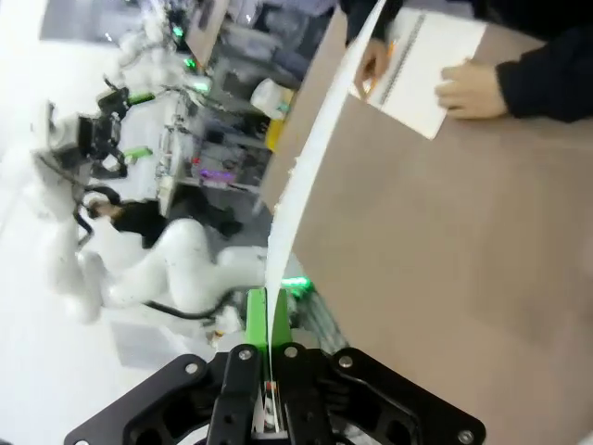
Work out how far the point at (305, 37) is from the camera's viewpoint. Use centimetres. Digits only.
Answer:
187
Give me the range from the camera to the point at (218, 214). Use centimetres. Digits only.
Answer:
317
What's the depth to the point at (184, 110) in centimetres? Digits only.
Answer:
248
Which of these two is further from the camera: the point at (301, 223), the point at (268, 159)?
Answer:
point at (268, 159)
